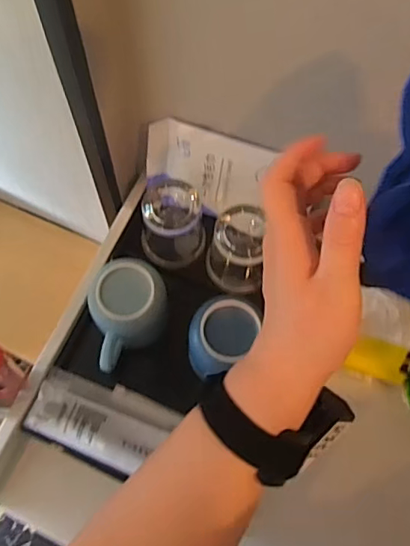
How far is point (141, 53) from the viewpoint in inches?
17.83

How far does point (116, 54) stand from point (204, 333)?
282 millimetres

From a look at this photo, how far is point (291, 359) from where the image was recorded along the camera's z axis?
279 mm

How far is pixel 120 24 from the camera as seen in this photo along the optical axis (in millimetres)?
418

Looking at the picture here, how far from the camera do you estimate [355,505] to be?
1.897ft

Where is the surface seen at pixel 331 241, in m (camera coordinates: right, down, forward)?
(0.063, -0.017, 0.259)

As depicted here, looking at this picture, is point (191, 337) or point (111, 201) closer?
point (191, 337)

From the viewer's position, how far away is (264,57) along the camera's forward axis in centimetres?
50.0

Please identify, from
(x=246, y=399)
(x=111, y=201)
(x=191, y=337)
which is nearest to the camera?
(x=246, y=399)

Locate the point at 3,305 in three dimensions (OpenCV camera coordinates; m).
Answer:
(-0.313, 0.047, 0.777)

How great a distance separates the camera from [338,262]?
26.1 cm

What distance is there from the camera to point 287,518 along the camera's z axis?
569mm

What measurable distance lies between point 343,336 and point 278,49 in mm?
343

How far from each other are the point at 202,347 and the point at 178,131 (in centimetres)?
22.9

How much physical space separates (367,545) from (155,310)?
0.32 meters

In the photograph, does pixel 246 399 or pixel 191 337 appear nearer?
pixel 246 399

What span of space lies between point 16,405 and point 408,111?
46.8cm

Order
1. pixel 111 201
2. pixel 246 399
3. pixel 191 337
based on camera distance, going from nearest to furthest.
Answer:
pixel 246 399 < pixel 191 337 < pixel 111 201

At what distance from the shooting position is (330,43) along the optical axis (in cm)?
50.0

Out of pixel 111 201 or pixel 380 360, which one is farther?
pixel 111 201

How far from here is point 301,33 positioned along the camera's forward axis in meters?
0.49

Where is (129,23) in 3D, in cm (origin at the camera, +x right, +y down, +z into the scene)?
(-6.6, -21.8, 42.0)

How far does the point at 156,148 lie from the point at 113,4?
179 mm
